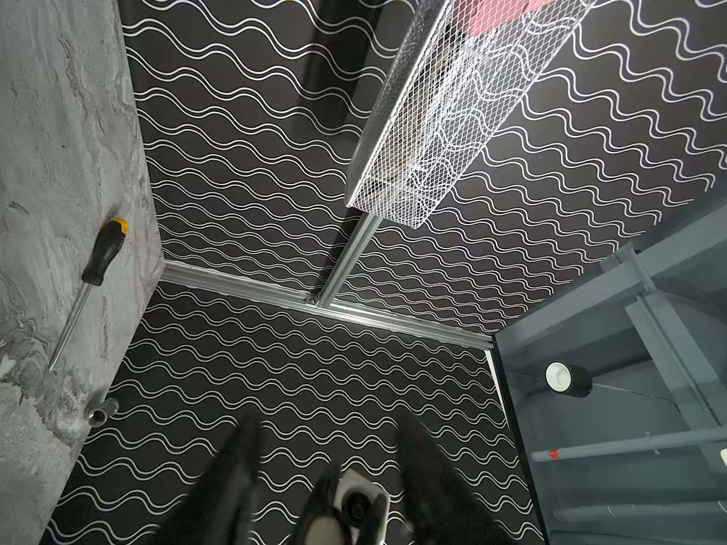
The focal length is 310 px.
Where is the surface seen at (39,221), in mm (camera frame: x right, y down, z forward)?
(-310, -45, 257)

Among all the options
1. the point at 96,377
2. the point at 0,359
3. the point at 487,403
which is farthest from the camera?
the point at 487,403

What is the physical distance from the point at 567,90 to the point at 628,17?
84 millimetres

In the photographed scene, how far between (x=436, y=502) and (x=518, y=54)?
34.2 centimetres

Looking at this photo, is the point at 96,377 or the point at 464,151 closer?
the point at 464,151

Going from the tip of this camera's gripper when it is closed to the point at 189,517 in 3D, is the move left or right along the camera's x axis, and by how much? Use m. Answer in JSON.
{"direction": "left", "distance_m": 0.023}

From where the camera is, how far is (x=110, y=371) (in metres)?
0.502

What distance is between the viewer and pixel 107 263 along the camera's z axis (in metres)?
0.365

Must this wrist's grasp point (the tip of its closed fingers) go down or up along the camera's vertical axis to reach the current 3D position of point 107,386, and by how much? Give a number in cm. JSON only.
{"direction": "down", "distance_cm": 14.4}

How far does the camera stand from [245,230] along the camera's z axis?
0.638m

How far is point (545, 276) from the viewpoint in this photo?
802mm

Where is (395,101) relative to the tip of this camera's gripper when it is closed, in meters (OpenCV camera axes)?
(0.041, -0.208, 0.210)

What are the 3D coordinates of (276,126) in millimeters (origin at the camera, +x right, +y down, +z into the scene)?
(-139, -216, 462)

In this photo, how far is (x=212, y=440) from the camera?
58.8 centimetres

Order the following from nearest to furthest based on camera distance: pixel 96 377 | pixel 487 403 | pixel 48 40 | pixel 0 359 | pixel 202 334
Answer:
1. pixel 48 40
2. pixel 0 359
3. pixel 96 377
4. pixel 202 334
5. pixel 487 403

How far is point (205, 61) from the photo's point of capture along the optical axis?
37.9cm

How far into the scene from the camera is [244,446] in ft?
0.250

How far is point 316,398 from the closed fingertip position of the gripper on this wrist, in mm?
672

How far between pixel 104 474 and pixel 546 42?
82.1cm

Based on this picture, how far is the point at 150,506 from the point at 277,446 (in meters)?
0.229

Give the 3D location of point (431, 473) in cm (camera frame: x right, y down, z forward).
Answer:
(1.4, 4.1, 7.1)

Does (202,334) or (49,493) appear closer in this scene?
(49,493)

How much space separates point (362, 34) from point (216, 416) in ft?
2.226

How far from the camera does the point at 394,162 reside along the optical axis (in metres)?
0.356

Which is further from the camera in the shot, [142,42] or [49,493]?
[49,493]

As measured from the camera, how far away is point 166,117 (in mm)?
433

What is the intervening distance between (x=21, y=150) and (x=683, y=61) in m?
0.755
